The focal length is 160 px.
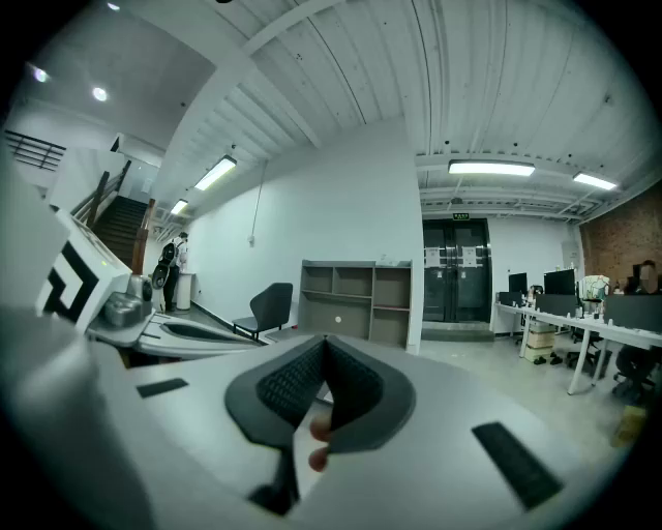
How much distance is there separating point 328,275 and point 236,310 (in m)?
1.545

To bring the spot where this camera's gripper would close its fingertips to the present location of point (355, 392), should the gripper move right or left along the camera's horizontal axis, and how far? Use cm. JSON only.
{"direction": "right", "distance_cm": 2.1}

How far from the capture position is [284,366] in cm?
6.4

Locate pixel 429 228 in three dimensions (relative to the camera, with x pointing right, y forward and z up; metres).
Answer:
(2.432, 3.375, 0.809)

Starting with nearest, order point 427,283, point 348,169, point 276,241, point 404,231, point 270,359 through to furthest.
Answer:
point 270,359 < point 404,231 < point 348,169 < point 276,241 < point 427,283

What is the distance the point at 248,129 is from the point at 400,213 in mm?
2079

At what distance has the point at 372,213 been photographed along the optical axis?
1253 millimetres

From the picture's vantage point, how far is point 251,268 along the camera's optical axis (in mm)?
1887

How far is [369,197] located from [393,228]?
0.356m

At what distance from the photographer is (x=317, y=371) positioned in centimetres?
9.2

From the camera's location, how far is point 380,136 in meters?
1.312

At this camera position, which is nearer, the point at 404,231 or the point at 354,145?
the point at 404,231

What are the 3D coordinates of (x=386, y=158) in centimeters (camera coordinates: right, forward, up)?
(52.7, 125.4, 95.5)

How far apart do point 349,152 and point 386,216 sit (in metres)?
0.864

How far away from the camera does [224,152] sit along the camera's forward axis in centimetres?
181.5

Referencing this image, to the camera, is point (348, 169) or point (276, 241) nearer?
point (348, 169)

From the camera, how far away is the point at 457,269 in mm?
2987

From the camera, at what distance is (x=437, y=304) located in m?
3.110

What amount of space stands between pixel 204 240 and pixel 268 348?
12.626 feet

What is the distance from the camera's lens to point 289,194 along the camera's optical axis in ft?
5.730

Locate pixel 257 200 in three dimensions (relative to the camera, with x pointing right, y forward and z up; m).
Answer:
(-1.044, 2.047, 0.881)

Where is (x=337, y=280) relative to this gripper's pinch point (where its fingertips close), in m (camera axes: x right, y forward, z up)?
(0.073, 1.157, -0.098)

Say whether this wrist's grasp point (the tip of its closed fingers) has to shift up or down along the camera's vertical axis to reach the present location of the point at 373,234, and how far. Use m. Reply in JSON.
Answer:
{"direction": "up", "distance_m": 0.272}

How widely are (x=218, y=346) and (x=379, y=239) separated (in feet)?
4.033

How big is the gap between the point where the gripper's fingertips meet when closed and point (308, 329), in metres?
1.305

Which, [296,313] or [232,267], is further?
[232,267]

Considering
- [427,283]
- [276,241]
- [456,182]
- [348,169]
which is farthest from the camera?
[427,283]
